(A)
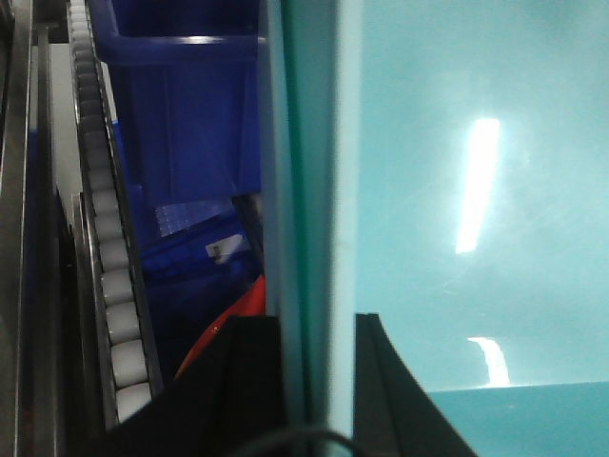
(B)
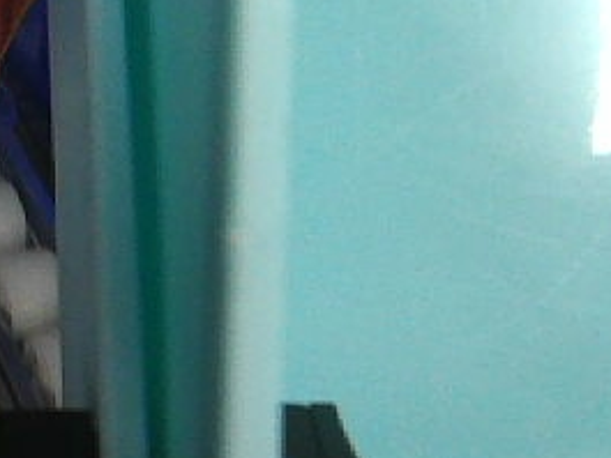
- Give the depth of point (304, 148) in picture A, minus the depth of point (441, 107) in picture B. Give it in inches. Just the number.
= -3.0
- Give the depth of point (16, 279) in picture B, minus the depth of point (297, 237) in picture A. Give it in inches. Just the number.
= 11.4
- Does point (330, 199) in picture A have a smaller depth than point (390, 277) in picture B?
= Yes.
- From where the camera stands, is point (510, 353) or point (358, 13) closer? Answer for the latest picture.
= point (358, 13)
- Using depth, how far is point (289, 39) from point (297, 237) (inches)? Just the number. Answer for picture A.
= 1.9
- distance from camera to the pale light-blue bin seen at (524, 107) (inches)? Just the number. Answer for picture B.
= 7.3
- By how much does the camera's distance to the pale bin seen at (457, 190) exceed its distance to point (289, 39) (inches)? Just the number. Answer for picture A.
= 2.8
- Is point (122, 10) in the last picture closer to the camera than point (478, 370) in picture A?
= Yes.
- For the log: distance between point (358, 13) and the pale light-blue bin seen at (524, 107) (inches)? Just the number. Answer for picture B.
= 1.3
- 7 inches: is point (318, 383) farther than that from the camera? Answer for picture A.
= No.
